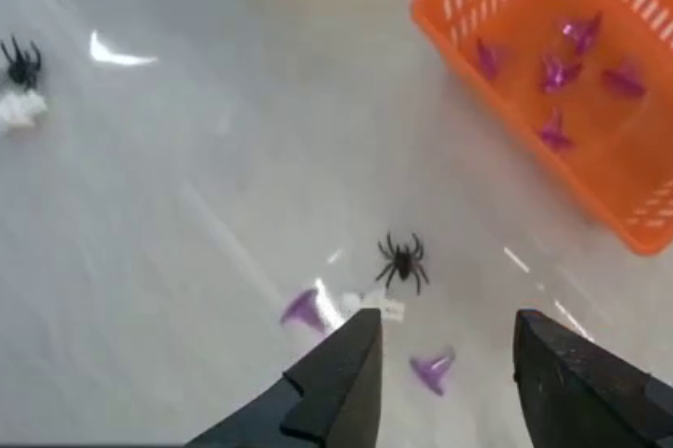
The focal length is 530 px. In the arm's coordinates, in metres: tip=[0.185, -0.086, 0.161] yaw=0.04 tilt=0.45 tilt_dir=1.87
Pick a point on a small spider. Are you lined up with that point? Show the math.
Small spider: at (405, 260)
Going straight down, the gripper lands at: (473, 312)
Offset right in the image ≈ -0.036 m
Offset up in the image ≈ 0.027 m
Image right, in the arm's axes = (cos(yaw), sin(yaw)) = (cos(0.04), sin(0.04)) = (0.999, 0.040)
Image up, in the arm's axes = (-sin(yaw), cos(yaw)) = (-0.040, 0.999)
Move = offset right * image right + offset up * image up = -0.036 * (0.999, 0.040) + 0.027 * (-0.040, 0.999) = (-0.037, 0.026) m
Target = tip + move = (0.185, -0.086) + (-0.037, 0.026) = (0.148, -0.060) m
Length of the move = sqrt((-0.037)^2 + 0.026^2) = 0.045 m
Lined up (within 0.02 m)? 0.045 >= 0.02, so no
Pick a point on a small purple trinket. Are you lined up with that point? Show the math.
Small purple trinket: at (431, 368)
Going straight down, the gripper lands at: (473, 312)
Offset right in the image ≈ -0.022 m
Offset up in the image ≈ -0.030 m
Image right, in the arm's axes = (cos(yaw), sin(yaw)) = (cos(0.04), sin(0.04)) = (0.999, 0.040)
Image up, in the arm's axes = (-sin(yaw), cos(yaw)) = (-0.040, 0.999)
Move = offset right * image right + offset up * image up = -0.022 * (0.999, 0.040) + (-0.030) * (-0.040, 0.999) = (-0.021, -0.031) m
Target = tip + move = (0.185, -0.086) + (-0.021, -0.031) = (0.164, -0.117) m
Length of the move = sqrt((-0.021)^2 + (-0.031)^2) = 0.037 m
Lined up (within 0.02 m)? 0.037 >= 0.02, so no
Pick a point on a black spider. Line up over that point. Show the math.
Black spider: at (23, 68)
Going straight down, the gripper lands at: (473, 312)
Offset right in the image ≈ -0.258 m
Offset up in the image ≈ 0.139 m
Image right, in the arm's axes = (cos(yaw), sin(yaw)) = (cos(0.04), sin(0.04)) = (0.999, 0.040)
Image up, in the arm's axes = (-sin(yaw), cos(yaw)) = (-0.040, 0.999)
Move = offset right * image right + offset up * image up = -0.258 * (0.999, 0.040) + 0.139 * (-0.040, 0.999) = (-0.263, 0.129) m
Target = tip + move = (0.185, -0.086) + (-0.263, 0.129) = (-0.078, 0.043) m
Length of the move = sqrt((-0.263)^2 + 0.129^2) = 0.293 m
Lined up to begin with (within 0.02 m)? 0.293 >= 0.02, so no
